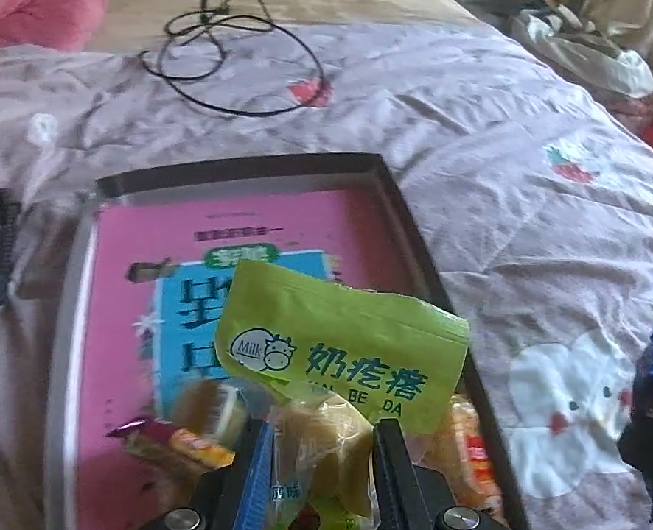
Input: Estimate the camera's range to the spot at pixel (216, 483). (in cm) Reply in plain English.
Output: From the lens, the spot at pixel (216, 483) is about 8.7 cm away.
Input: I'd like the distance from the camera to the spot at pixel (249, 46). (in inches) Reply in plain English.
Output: In this image, the depth of the spot at pixel (249, 46) is roughly 22.6 in.
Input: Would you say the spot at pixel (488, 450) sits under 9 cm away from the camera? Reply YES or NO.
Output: NO.
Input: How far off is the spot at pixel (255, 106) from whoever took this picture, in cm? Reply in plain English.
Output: The spot at pixel (255, 106) is at a depth of 45.2 cm.
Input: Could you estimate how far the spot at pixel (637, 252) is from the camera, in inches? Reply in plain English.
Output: The spot at pixel (637, 252) lies at roughly 13.1 in from the camera.
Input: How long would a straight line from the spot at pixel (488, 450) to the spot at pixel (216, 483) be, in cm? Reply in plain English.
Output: The actual distance between the spot at pixel (488, 450) and the spot at pixel (216, 483) is close to 16.4 cm.
